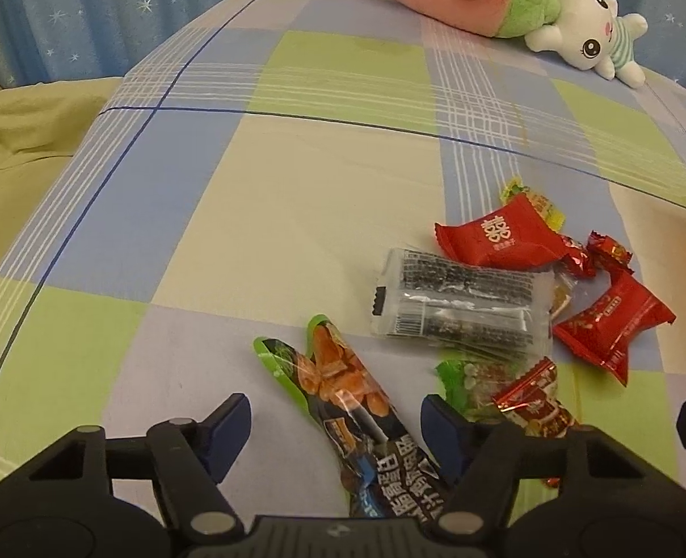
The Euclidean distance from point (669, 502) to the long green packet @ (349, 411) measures 11.8 centimetres.
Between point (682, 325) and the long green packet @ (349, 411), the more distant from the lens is point (682, 325).
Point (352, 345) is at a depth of 19.7 centimetres.
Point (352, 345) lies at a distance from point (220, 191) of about 12.8 centimetres.
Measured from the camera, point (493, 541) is 5.4 centimetres away.
